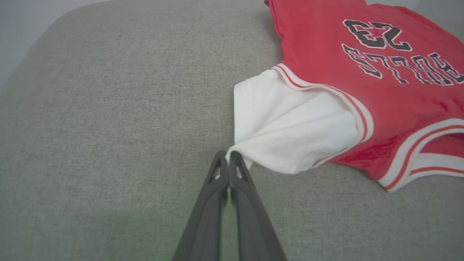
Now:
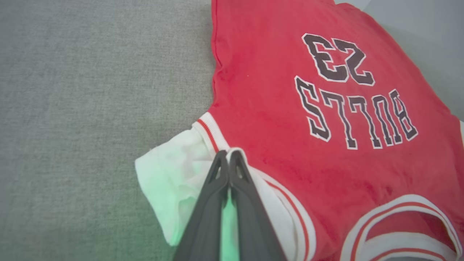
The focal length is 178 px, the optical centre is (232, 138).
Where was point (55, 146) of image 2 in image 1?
[190, 145]
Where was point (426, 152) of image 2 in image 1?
out of view
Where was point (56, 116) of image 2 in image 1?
[186, 124]
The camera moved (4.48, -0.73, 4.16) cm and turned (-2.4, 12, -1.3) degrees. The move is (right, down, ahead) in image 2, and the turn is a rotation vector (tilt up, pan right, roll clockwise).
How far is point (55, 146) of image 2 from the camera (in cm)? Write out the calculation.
Match in image 1: (190, 145)
Lens distortion: too large to triangulate
Depth ≈ 11.3 cm
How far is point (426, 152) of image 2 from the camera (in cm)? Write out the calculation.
Match in image 1: out of view, so can't triangulate
Depth ≈ 18.3 cm
